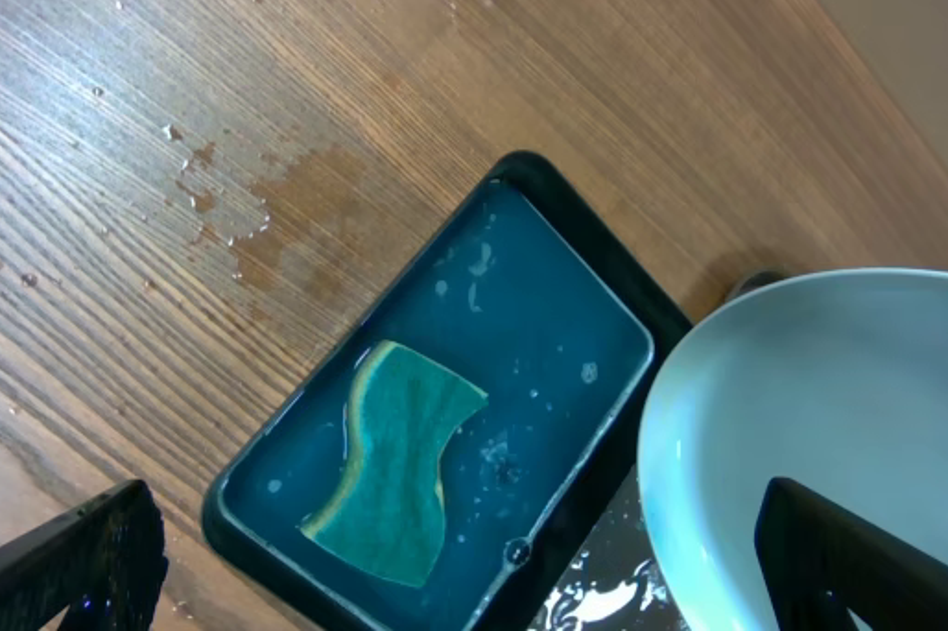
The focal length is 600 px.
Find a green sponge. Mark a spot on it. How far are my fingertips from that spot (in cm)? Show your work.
Where the fingertips would meet: pixel (455, 512), depth: about 9.5 cm
Green sponge: pixel (379, 526), depth: about 33.9 cm
Ahead = object depth - fingertip depth = 33.9 - 9.5 = 24.4 cm
Right of the fingertips: about -4.6 cm
Down from the fingertips: about 9.5 cm
Distance = sqrt(ahead^2 + right^2 + down^2) = sqrt(24.4^2 + (-4.6)^2 + 9.5^2) = 26.6 cm
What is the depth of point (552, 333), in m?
0.389
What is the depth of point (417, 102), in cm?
36.5
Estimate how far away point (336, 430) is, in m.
0.333
